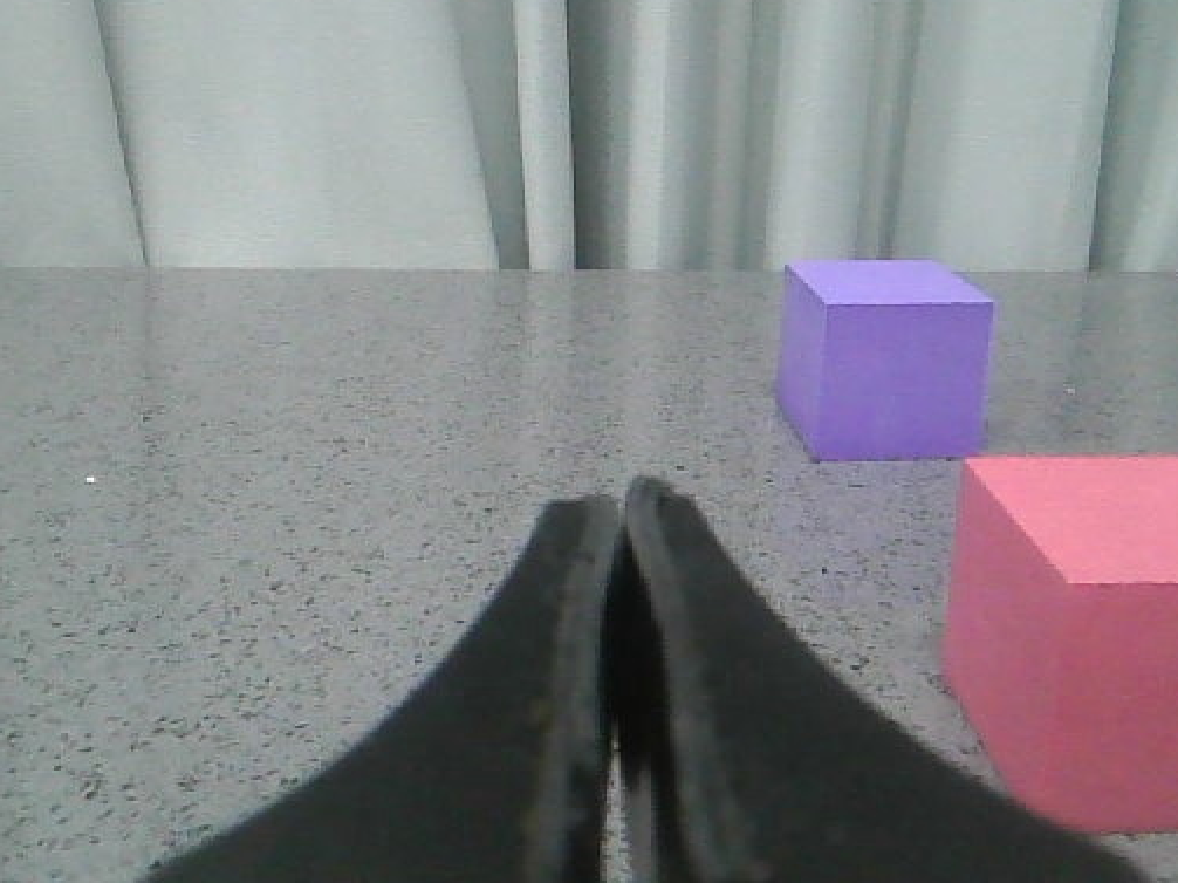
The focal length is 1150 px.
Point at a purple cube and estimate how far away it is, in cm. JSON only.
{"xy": [881, 380], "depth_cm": 41.0}
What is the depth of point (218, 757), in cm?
25.7
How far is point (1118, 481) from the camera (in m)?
0.27
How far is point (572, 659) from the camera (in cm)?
8.4
